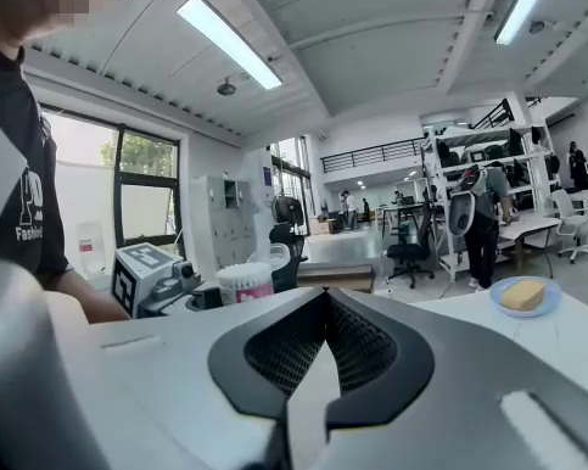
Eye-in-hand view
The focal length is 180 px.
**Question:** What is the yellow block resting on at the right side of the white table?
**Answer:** It is resting on a light blue plate.

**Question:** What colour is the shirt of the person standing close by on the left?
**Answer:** Black with white lettering

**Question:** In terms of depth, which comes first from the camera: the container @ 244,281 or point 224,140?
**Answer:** The container @ 244,281.

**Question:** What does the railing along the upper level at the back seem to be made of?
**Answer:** It seems to be made of metal.

